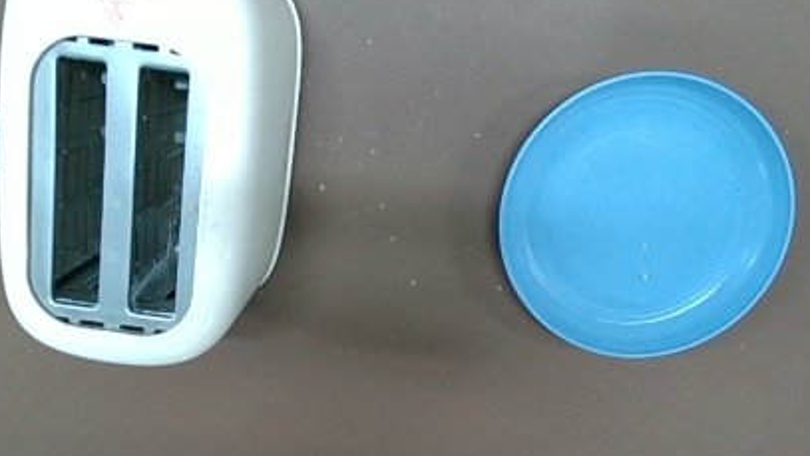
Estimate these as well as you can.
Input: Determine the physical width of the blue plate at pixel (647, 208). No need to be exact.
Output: 8 in.
